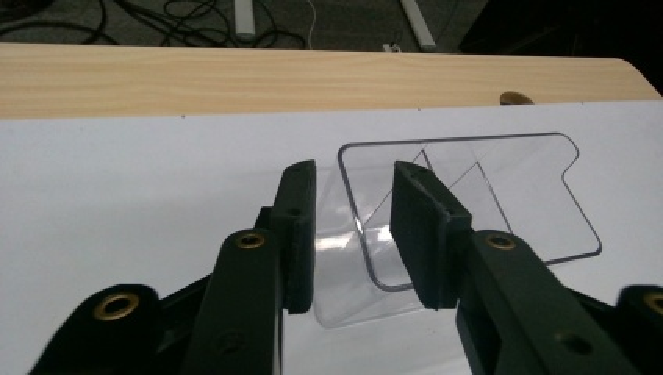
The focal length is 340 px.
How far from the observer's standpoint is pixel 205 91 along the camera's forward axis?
11.21 inches

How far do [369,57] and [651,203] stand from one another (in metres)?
0.301

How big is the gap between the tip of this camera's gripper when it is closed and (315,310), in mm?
117

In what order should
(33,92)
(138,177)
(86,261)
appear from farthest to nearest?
(33,92), (138,177), (86,261)

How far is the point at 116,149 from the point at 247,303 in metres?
0.217

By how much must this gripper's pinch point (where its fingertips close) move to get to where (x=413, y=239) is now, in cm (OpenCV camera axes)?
(1.3, 1.2, -1.8)

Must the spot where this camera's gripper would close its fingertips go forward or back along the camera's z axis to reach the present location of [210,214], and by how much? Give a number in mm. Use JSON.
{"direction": "forward", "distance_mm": 106}

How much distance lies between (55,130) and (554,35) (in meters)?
1.308

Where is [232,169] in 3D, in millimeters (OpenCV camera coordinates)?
(-69, -13, 237)

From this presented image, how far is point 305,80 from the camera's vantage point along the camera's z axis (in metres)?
0.311

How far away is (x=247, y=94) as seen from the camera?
0.292 metres

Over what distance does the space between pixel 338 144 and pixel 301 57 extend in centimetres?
11.2

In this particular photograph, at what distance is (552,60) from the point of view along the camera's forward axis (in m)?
0.419

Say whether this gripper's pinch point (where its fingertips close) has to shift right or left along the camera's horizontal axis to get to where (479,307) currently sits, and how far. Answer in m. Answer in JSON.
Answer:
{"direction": "right", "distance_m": 0.021}

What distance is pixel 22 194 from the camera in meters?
0.199

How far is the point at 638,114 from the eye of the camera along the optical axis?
378 millimetres

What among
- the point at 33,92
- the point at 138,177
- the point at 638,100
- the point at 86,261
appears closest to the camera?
the point at 86,261

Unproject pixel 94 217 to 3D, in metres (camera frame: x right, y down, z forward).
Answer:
(-0.142, 0.018, 0.201)

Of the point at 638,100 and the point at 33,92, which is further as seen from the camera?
the point at 638,100

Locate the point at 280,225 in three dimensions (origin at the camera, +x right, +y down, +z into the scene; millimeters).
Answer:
(-12, 9, 78)

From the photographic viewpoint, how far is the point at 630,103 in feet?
1.269

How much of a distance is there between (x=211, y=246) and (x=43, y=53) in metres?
0.219

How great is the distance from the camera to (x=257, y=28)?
125.1 cm

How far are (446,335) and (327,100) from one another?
20.9 centimetres

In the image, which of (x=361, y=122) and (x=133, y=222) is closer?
(x=133, y=222)

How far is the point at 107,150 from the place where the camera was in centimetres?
22.3
